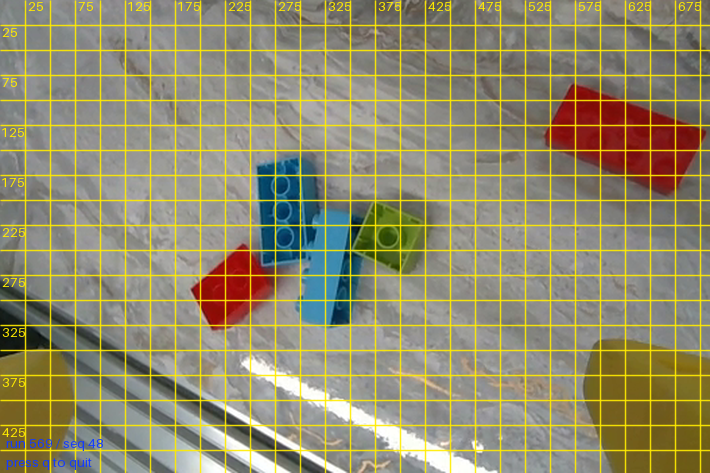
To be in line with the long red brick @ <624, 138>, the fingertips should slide 0.15 meters right.
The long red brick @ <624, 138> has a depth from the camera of 0.26 meters.
